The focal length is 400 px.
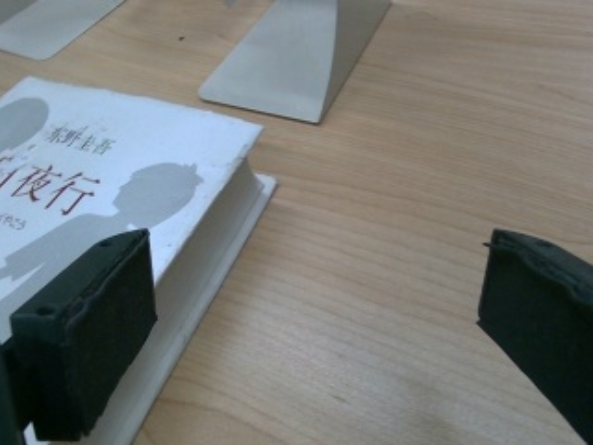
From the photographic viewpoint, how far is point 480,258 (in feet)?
0.54

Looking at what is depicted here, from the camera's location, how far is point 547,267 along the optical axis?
0.08 m

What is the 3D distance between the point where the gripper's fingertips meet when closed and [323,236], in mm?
67

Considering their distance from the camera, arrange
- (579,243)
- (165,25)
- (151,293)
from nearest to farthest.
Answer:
1. (151,293)
2. (579,243)
3. (165,25)

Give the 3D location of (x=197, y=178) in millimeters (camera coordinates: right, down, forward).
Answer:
(-37, -16, 150)

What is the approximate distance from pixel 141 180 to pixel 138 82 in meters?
0.14

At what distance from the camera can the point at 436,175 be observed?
0.19 metres

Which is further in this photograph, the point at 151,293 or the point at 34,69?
the point at 34,69

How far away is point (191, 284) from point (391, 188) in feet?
0.33

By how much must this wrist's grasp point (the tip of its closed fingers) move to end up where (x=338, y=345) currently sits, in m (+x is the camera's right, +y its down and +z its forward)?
(0.011, 0.040, 0.040)

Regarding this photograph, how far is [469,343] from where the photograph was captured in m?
0.15

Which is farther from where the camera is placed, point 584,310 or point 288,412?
point 288,412

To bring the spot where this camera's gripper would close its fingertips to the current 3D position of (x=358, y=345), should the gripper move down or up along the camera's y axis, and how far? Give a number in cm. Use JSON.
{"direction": "down", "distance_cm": 4.0}

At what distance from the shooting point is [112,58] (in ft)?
0.93

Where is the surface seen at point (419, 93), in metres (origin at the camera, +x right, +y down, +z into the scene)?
(0.068, -0.072, 0.226)

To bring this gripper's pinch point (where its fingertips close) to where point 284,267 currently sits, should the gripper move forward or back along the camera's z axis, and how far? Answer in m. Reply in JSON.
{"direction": "forward", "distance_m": 0.060}

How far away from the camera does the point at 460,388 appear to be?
14.0 centimetres

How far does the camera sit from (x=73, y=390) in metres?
0.06

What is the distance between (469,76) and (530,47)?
45 millimetres

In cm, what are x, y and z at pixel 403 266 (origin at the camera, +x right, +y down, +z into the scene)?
(4.4, 1.8, 16.8)

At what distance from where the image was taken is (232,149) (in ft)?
0.52

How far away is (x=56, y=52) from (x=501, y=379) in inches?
13.75

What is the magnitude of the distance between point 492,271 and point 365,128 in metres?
0.14

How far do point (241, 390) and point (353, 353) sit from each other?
43 millimetres

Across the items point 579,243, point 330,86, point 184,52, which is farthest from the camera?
point 184,52

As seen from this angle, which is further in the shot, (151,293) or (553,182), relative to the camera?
(553,182)

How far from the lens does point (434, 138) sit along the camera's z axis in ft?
0.67
